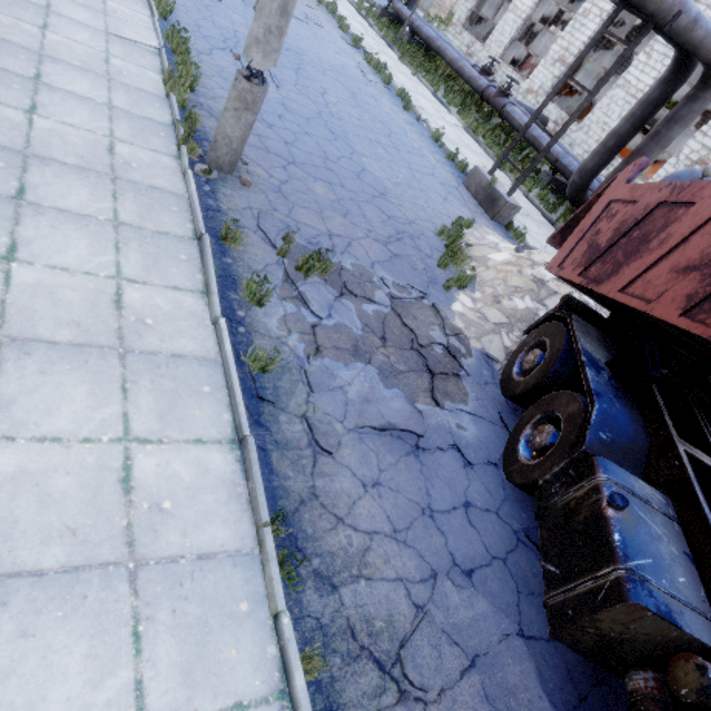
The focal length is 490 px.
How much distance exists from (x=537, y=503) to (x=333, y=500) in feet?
6.44

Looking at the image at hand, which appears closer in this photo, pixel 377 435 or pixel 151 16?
pixel 377 435

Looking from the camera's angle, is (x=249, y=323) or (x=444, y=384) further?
(x=444, y=384)

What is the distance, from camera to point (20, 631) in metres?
2.74

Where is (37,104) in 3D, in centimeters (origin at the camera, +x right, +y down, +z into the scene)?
(-435, -344, 631)

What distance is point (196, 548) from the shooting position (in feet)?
12.0

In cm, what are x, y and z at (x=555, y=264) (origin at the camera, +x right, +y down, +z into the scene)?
(296, -136, 781)

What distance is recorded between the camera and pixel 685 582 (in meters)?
4.02

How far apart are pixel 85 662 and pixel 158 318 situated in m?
3.13

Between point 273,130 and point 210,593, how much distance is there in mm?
9023

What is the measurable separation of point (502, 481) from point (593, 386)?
1534 mm

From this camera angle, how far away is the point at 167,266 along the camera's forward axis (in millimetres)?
5555

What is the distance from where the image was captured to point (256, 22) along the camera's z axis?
651cm

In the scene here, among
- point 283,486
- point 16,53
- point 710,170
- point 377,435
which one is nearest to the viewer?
point 283,486

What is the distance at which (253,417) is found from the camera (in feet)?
15.7

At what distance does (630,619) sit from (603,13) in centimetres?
2687

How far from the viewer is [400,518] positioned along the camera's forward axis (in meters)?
4.94

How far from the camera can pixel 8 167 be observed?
5225 mm

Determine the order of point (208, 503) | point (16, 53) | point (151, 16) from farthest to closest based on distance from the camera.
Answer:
point (151, 16) → point (16, 53) → point (208, 503)

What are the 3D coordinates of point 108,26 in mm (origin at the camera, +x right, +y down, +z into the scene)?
(-4804, -6379, 9128)

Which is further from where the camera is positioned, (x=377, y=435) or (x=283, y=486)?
(x=377, y=435)

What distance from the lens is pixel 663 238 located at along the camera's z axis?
5.77 m

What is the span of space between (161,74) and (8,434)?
8.14 m
